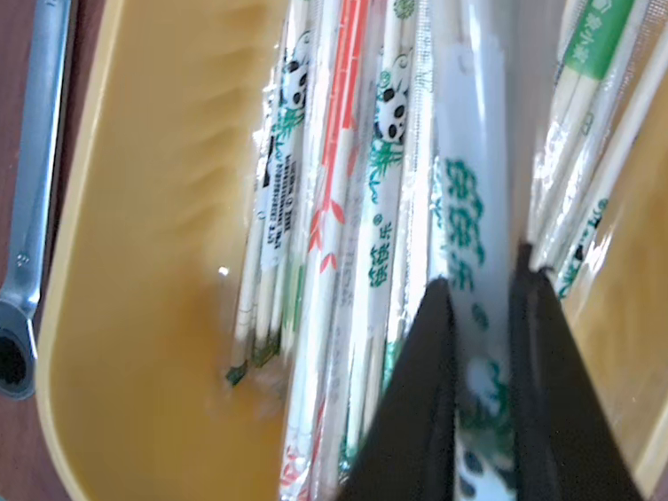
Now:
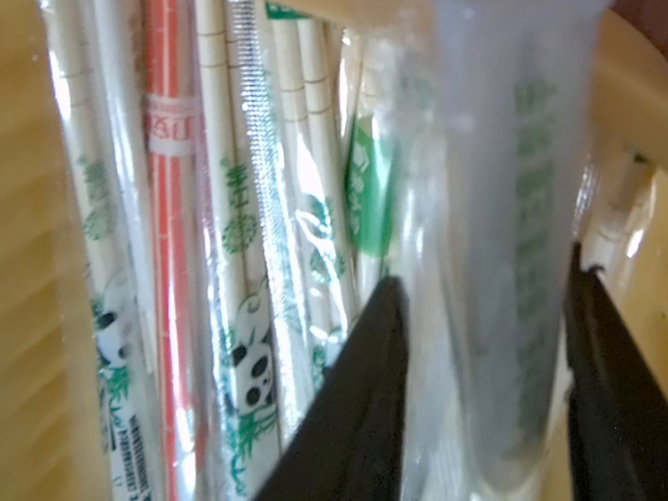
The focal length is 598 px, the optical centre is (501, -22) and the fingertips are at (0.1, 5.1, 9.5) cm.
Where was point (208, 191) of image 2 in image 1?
out of view
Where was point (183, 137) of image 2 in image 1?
out of view
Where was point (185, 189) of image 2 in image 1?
out of view
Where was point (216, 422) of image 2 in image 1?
[366, 141]
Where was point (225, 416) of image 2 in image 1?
[373, 138]
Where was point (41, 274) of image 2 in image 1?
[243, 39]
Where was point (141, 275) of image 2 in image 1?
[329, 34]
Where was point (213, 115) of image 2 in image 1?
out of view
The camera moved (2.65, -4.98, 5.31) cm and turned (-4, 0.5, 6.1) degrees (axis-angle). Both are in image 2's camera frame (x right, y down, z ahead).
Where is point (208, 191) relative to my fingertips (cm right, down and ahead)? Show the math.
Same point in image 1: out of view, so can't triangulate
Depth by eye ~ 12.2 cm
Right of the camera ~ -6.0 cm
Down from the camera ~ 4.1 cm
Offset = (right, down, depth) - fingertips = (-6.0, 4.1, 12.2) - (0.1, 5.1, 9.5) = (-6.1, -1.0, 2.7) cm
Would closing now pinch that exact spot? no
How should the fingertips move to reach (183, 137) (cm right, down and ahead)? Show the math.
Same point in image 1: out of view, so can't triangulate
Depth by eye ~ 11.9 cm
Right of the camera ~ -6.3 cm
Down from the camera ~ 3.0 cm
Offset = (right, down, depth) - fingertips = (-6.3, 3.0, 11.9) - (0.1, 5.1, 9.5) = (-6.4, -2.1, 2.4) cm
Would closing now pinch that exact spot? no
